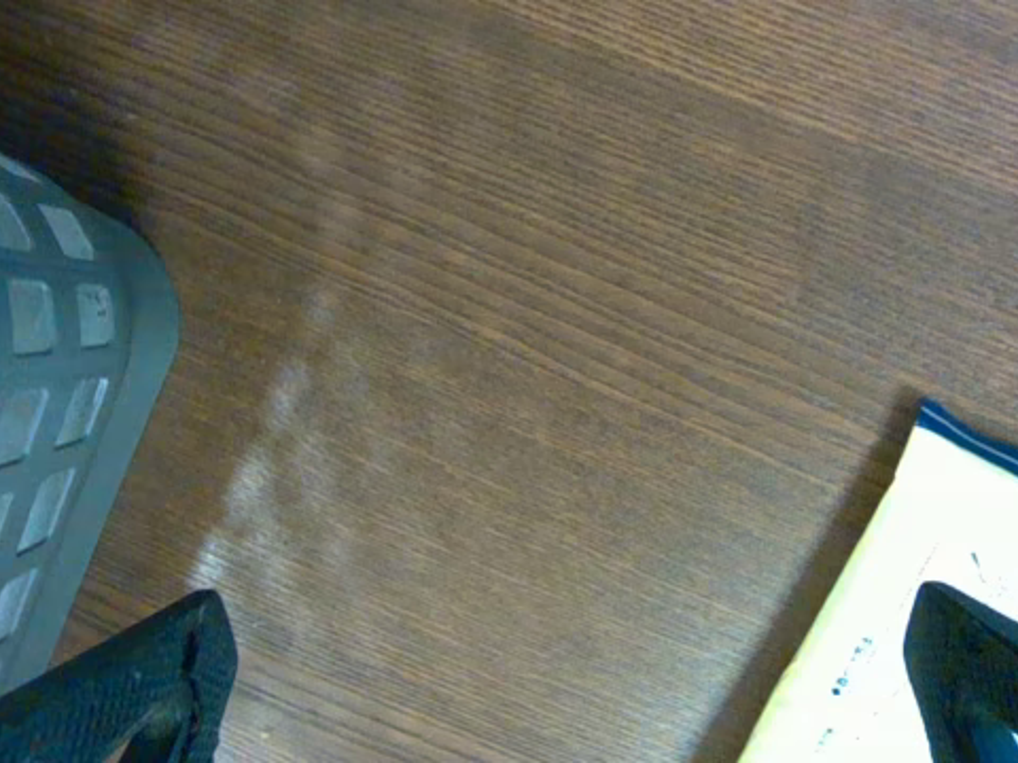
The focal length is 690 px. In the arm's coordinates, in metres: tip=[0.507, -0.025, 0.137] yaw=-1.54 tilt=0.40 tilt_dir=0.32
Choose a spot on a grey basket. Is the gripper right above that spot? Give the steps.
Grey basket: pixel (32, 289)
Going straight down, the gripper lands at: (620, 450)
Error right in the picture ≈ -0.148 m
Error up in the picture ≈ 0.051 m
Picture right, in the arm's axes = (cos(yaw), sin(yaw)) = (cos(-1.54), sin(-1.54)) = (0.031, -1.000)
Picture up, in the arm's axes = (-sin(yaw), cos(yaw)) = (1.000, 0.031)
Move = error right × picture right + error up × picture up = -0.148 × (0.031, -1.000) + 0.051 × (1.000, 0.031) = (0.046, 0.150) m
Goal = tip + move = (0.507, -0.025) + (0.046, 0.150) = (0.553, 0.125) m
Distance to move = √(0.046² + 0.150²) = 0.157 m
Lined up (within 0.02 m)? 0.157 ≥ 0.02, so no
